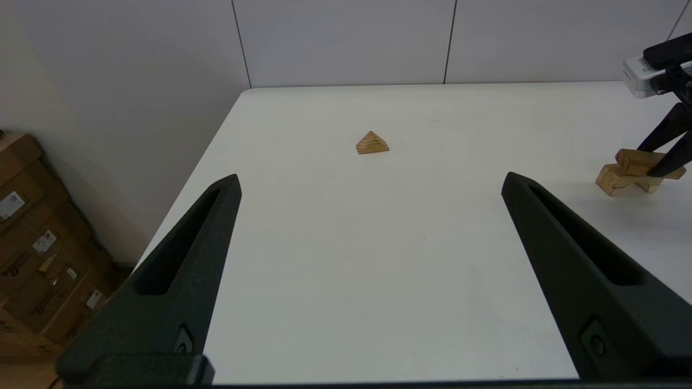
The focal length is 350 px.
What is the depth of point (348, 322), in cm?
31.5
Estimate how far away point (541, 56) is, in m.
0.677
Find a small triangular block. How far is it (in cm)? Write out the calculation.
Pixel: (371, 145)
Edges: (357, 144), (383, 140)
Size in pixels = √((383 - 357)² + (144 - 140)²) = 26 px
Actual size ≈ 4.0 cm
Depth = focal length × actual size / size in pixels = 350 × 4.0 / 26 = 53.8 cm
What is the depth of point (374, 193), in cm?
45.3
